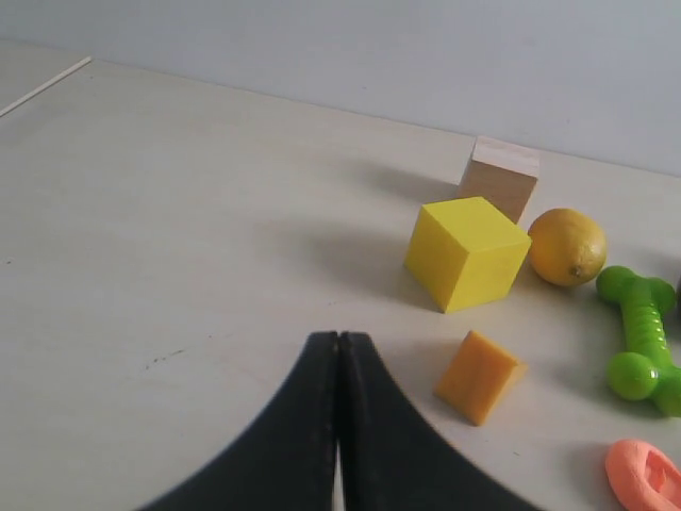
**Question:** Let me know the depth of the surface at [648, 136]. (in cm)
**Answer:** 63.7 cm

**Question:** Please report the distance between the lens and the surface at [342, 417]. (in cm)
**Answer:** 9.7 cm

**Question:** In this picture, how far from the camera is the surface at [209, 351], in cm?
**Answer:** 32.8 cm

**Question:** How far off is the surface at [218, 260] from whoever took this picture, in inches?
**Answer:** 15.6 in

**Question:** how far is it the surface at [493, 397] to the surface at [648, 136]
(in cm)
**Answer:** 48.7 cm

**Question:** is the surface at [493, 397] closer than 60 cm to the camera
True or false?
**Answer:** true

